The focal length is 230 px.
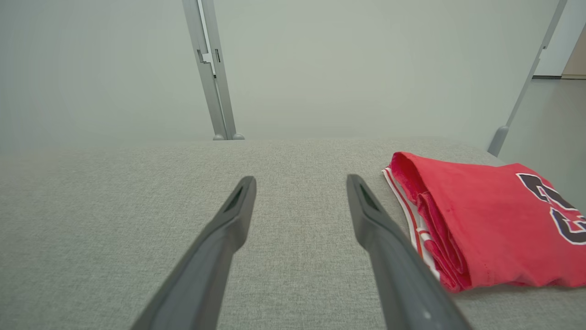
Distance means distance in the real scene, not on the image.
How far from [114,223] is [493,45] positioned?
970 mm

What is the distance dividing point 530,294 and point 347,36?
25.18 inches

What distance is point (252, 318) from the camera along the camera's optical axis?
16.9 cm

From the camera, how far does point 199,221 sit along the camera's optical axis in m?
0.25

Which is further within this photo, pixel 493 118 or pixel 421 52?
pixel 493 118

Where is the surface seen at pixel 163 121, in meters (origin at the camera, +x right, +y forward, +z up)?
(-0.426, 0.745, 0.140)

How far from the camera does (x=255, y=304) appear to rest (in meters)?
0.18

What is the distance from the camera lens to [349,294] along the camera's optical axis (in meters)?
0.18

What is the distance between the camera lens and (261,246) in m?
0.22

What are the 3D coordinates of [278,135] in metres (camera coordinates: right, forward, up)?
(-0.048, 0.774, 0.098)

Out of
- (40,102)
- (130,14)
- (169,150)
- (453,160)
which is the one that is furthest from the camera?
(40,102)

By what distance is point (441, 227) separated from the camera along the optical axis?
192 mm

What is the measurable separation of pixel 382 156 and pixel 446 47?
516 mm

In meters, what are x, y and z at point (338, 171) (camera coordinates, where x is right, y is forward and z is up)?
(0.066, 0.326, -0.010)

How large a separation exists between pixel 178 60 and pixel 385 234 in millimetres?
750

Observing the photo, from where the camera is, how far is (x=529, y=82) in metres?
0.71

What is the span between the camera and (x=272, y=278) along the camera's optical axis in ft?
0.63

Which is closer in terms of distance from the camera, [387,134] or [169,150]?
[169,150]

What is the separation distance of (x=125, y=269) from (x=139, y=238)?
0.113 feet

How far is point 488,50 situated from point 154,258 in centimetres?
92.9

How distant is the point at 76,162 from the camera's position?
0.38 m

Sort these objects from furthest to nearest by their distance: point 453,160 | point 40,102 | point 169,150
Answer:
point 40,102 > point 169,150 > point 453,160

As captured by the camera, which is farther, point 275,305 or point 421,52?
point 421,52
